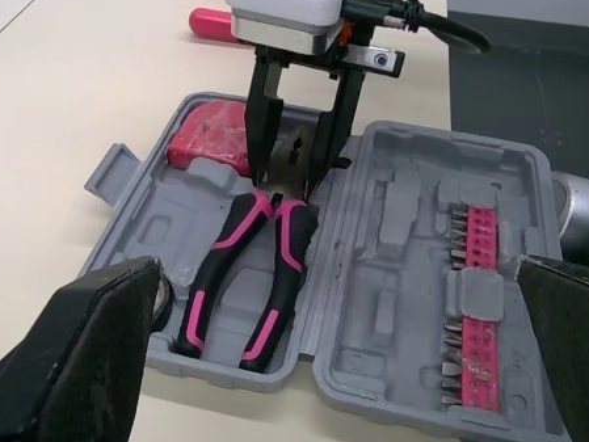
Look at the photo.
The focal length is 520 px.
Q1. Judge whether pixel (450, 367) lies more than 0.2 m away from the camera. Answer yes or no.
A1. Yes

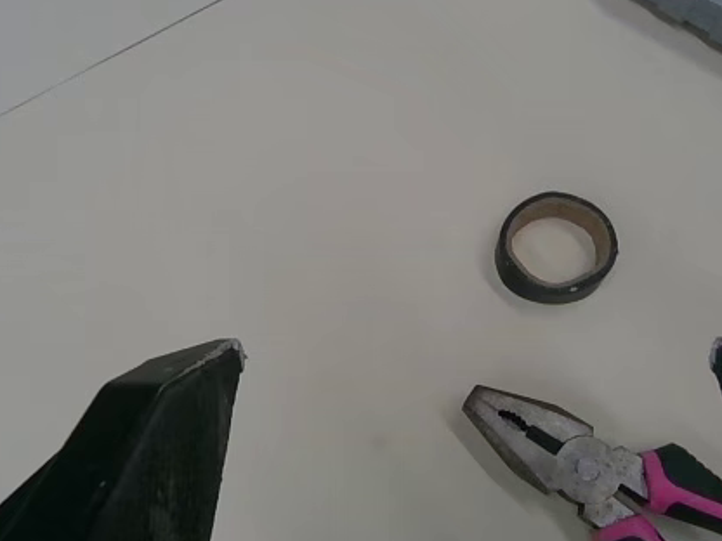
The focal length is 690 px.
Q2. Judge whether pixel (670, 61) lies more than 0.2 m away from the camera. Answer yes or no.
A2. Yes

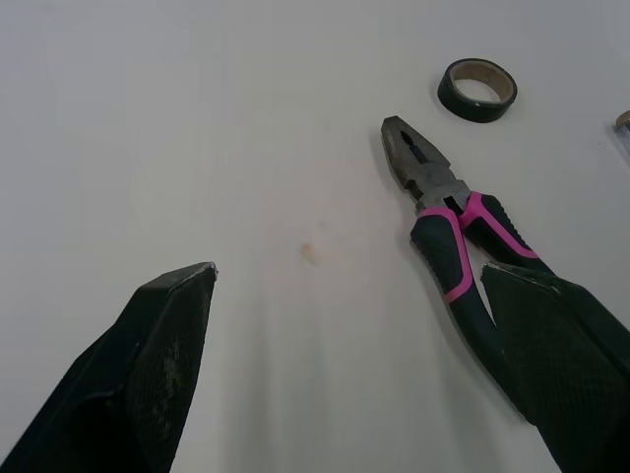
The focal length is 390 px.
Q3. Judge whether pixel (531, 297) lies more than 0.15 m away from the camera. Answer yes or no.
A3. No

